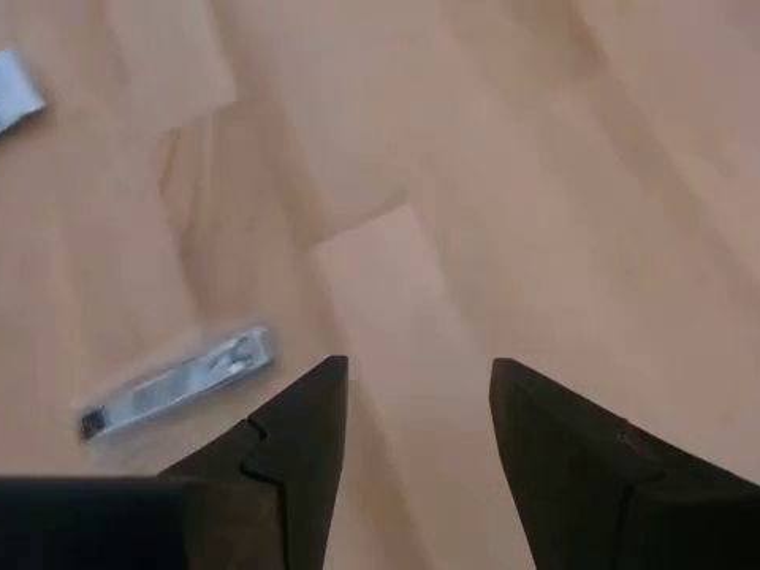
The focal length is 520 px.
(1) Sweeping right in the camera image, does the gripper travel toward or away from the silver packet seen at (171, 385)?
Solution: away from
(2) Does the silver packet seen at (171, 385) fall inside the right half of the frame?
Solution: no
